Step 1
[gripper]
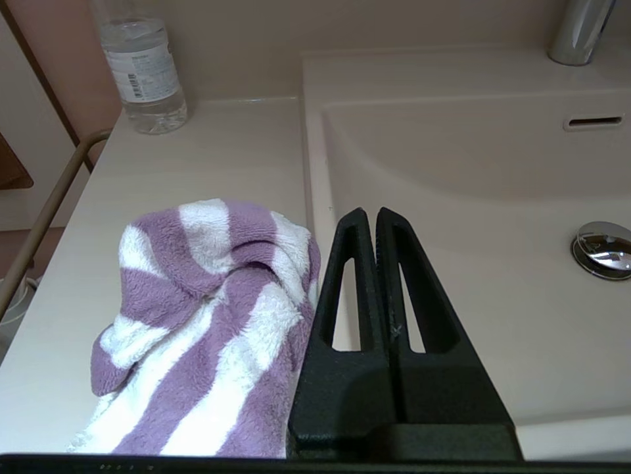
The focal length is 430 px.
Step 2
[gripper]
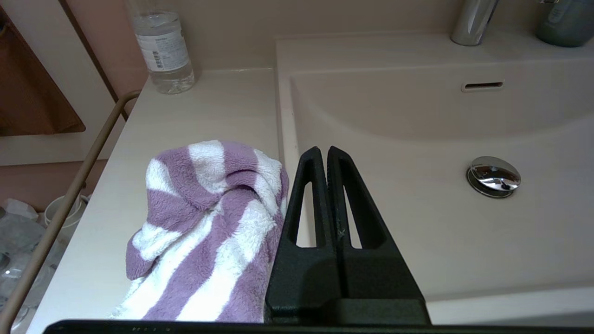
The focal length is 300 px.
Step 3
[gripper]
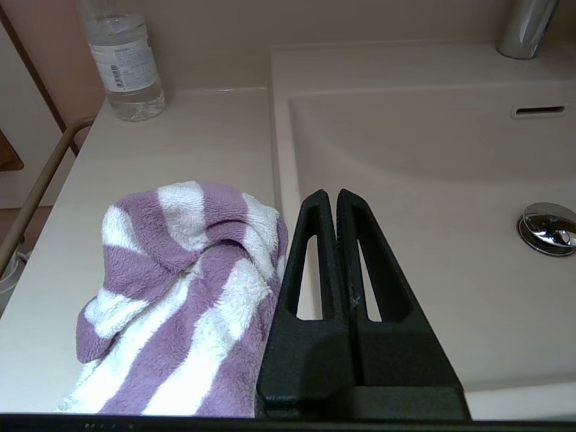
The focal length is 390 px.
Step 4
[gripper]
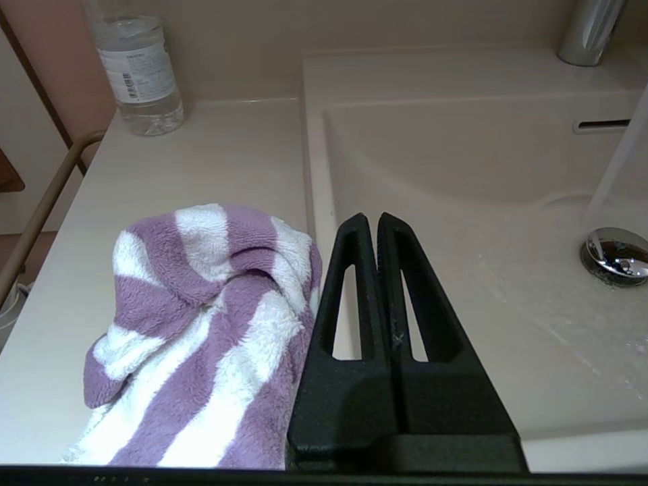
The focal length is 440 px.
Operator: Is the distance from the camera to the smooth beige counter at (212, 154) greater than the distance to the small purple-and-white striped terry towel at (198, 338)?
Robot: Yes.
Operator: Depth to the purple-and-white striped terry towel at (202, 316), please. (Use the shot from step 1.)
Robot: Roughly 9.7 inches.
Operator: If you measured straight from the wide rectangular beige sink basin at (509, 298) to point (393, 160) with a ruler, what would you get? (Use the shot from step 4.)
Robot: Roughly 7.2 inches.
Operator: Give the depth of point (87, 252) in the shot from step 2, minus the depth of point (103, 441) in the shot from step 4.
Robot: 3.3 inches.
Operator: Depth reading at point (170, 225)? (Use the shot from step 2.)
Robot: Roughly 9.0 inches.
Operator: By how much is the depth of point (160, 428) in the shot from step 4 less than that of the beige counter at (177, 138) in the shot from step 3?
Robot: 10.0 inches.
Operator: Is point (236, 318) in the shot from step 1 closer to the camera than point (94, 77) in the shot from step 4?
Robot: Yes.
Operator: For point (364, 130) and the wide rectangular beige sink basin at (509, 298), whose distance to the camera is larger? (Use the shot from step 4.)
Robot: Point (364, 130).
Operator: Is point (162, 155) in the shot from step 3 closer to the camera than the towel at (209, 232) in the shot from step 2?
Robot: No.
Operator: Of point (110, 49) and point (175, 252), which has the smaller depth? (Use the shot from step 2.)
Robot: Point (175, 252).
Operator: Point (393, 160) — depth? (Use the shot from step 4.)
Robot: Roughly 18.3 inches.
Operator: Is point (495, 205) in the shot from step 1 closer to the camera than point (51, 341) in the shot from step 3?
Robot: No.
